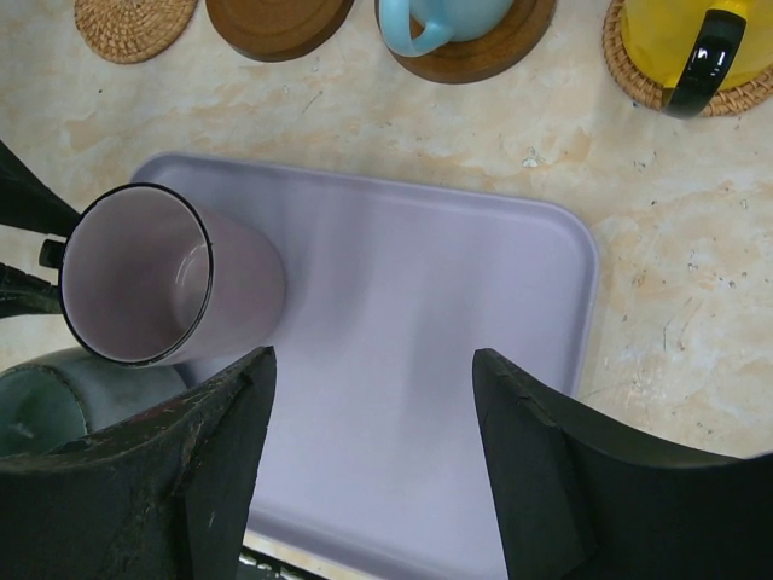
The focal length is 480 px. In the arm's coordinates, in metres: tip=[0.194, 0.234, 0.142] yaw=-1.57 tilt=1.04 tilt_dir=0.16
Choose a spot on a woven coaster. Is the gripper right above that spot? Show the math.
Woven coaster: pixel (127, 30)
Going straight down, the gripper lands at: (436, 361)
Offset right in the picture ≈ -0.221 m
Offset up in the picture ≈ 0.239 m
Picture right, in the arm's axes = (cos(yaw), sin(yaw)) = (cos(-1.57), sin(-1.57)) = (0.001, -1.000)
Picture up, in the arm's axes = (-sin(yaw), cos(yaw)) = (1.000, 0.001)
Move = offset right × picture right + offset up × picture up = -0.221 × (0.001, -1.000) + 0.239 × (1.000, 0.001) = (0.239, 0.221) m
New position = tip + move = (0.194, 0.234) + (0.239, 0.221) = (0.433, 0.455) m
Distance to move = √(0.239² + 0.221²) = 0.326 m
Lined up (within 0.02 m)? 0.326 ≥ 0.02, so no
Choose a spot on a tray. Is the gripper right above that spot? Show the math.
Tray: pixel (412, 277)
Going straight down, the gripper lands at: (436, 361)
Offset right in the picture ≈ -0.013 m
Offset up in the picture ≈ 0.049 m
Picture right, in the arm's axes = (cos(yaw), sin(yaw)) = (cos(-1.57), sin(-1.57)) = (0.001, -1.000)
Picture up, in the arm's axes = (-sin(yaw), cos(yaw)) = (1.000, 0.001)
Move = offset right × picture right + offset up × picture up = -0.013 × (0.001, -1.000) + 0.049 × (1.000, 0.001) = (0.049, 0.013) m
New position = tip + move = (0.194, 0.234) + (0.049, 0.013) = (0.243, 0.247) m
Distance to move = √(0.049² + 0.013²) = 0.051 m
Lined up (within 0.02 m)? 0.051 ≥ 0.02, so no
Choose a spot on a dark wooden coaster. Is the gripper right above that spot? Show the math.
Dark wooden coaster: pixel (272, 30)
Going straight down, the gripper lands at: (436, 361)
Offset right in the picture ≈ -0.102 m
Offset up in the picture ≈ 0.215 m
Picture right, in the arm's axes = (cos(yaw), sin(yaw)) = (cos(-1.57), sin(-1.57)) = (0.001, -1.000)
Picture up, in the arm's axes = (-sin(yaw), cos(yaw)) = (1.000, 0.001)
Move = offset right × picture right + offset up × picture up = -0.102 × (0.001, -1.000) + 0.215 × (1.000, 0.001) = (0.215, 0.102) m
New position = tip + move = (0.194, 0.234) + (0.215, 0.102) = (0.409, 0.336) m
Distance to move = √(0.215² + 0.102²) = 0.238 m
Lined up (within 0.02 m)? 0.238 ≥ 0.02, so no
